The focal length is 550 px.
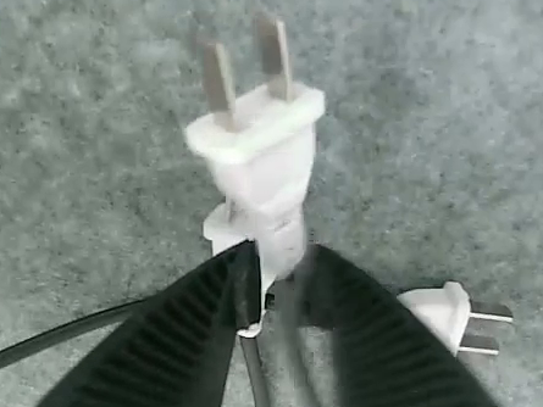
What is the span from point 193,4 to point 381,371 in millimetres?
95

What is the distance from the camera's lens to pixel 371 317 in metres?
0.105

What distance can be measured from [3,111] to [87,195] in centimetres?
3.1

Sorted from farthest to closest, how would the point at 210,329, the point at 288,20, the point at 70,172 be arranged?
1. the point at 70,172
2. the point at 288,20
3. the point at 210,329

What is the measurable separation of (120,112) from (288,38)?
49 mm

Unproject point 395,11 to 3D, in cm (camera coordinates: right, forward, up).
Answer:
(3.1, 13.2, 4.8)

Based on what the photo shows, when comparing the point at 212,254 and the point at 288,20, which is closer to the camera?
the point at 288,20

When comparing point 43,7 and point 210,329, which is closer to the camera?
point 210,329

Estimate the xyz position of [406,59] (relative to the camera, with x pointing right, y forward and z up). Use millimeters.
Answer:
(35, 137, 37)

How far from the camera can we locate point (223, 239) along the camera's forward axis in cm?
15.6

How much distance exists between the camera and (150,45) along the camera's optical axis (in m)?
0.140

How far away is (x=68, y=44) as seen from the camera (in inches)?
5.54

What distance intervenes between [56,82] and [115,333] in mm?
78

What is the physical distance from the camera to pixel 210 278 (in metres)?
0.113

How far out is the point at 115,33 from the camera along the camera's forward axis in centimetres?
13.9

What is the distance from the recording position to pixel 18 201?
0.163m

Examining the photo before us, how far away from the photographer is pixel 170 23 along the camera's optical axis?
0.448 ft
